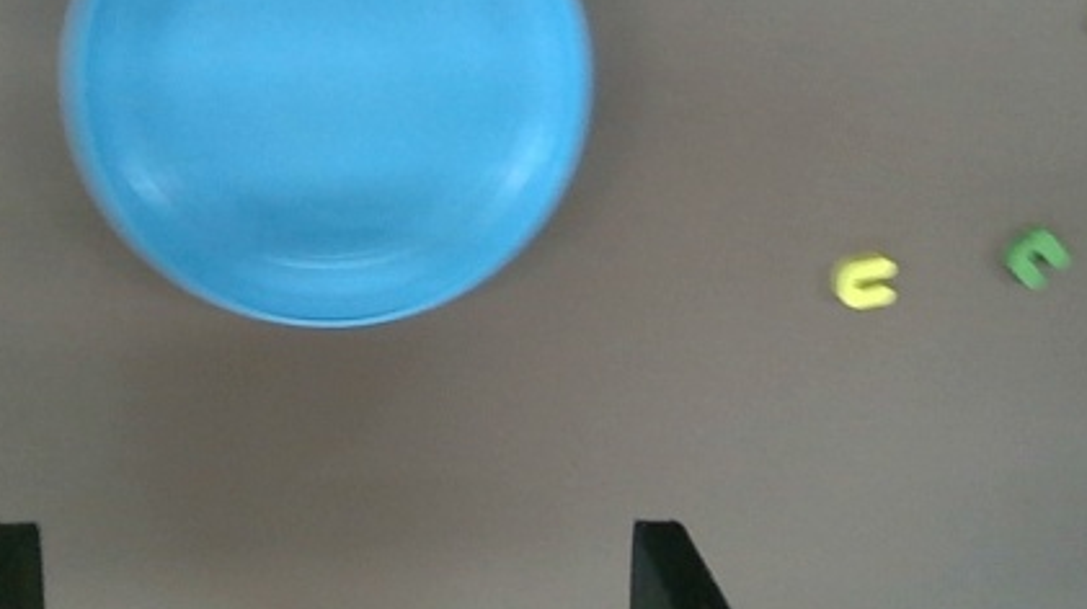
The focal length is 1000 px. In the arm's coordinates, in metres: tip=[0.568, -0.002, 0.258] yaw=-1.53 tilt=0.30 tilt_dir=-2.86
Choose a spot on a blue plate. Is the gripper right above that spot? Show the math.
Blue plate: at (329, 50)
Spot straight below the gripper: (328, 92)
Error right in the picture: about 0.001 m
Error up in the picture: about 0.017 m
Picture right, in the arm's axes = (cos(yaw), sin(yaw)) = (cos(-1.53), sin(-1.53)) = (0.041, -0.999)
Picture up, in the arm's axes = (-sin(yaw), cos(yaw)) = (0.999, 0.041)
Move = error right * picture right + error up * picture up = 0.001 * (0.041, -0.999) + 0.017 * (0.999, 0.041) = (0.017, 0.000) m
New position = tip + move = (0.568, -0.002) + (0.017, 0.000) = (0.585, -0.002) m
Distance to move = sqrt(0.017^2 + 0.000^2) = 0.017 m
Lined up (within 0.02 m)? 0.017 < 0.02, so yes
